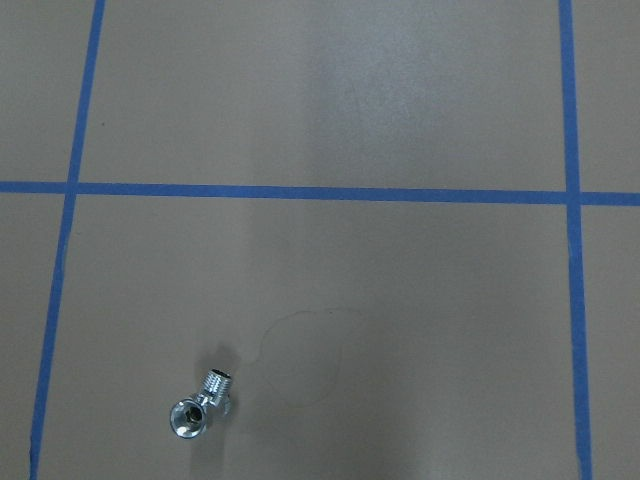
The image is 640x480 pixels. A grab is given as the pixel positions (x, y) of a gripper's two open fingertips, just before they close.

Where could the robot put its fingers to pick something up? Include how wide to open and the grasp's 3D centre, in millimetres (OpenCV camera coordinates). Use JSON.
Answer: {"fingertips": [[178, 386], [234, 412]], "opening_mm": 44, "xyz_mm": [-80, 113, 323]}

